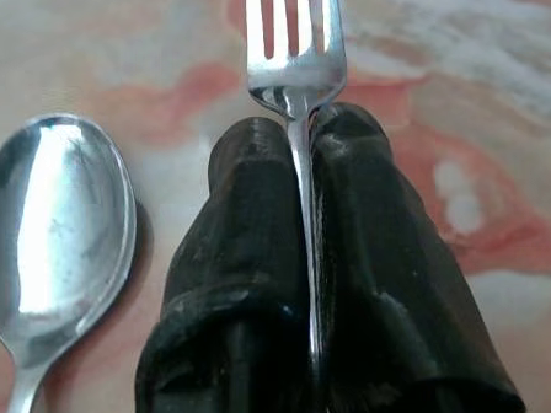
Question: From where this photo was taken, how far away is the point at (140,209)? Roughly is fine.
Answer: 13 cm

Question: Tell me how far into the scene the point at (497,253) sits, measured from the camera. Roughly is fine.
Answer: 13 cm

Question: Estimate the real-world distance between the point at (423,144) and the point at (550,212). Roughly is fine.
Answer: 4 cm

Question: i need the depth for the point at (550,212)
Roughly is fine.
Answer: 13 cm

Question: is the point at (423,144) more distant from the lens than the point at (108,239)
Write 1 for yes and 0 for no.
Answer: 1

